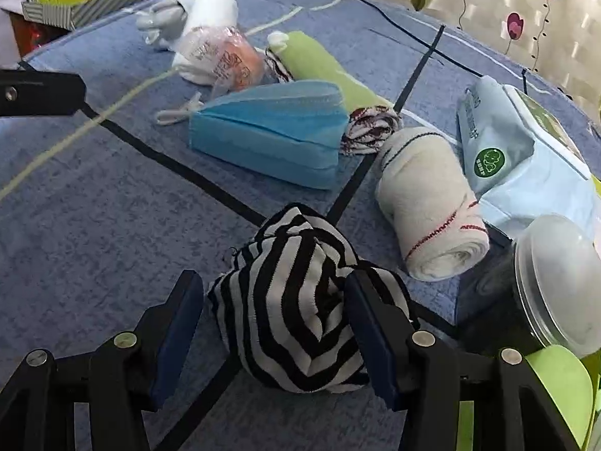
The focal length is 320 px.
In terms of distance to the camera, which is greater: the blue face mask near (282, 131) or the green cloth near (302, 54)?

The green cloth

Width across the blue face mask near (282, 131), please. I need it in m. Round it.

0.04 m

How long do you think the blue face mask near (282, 131) is in m? Round it.

0.07 m

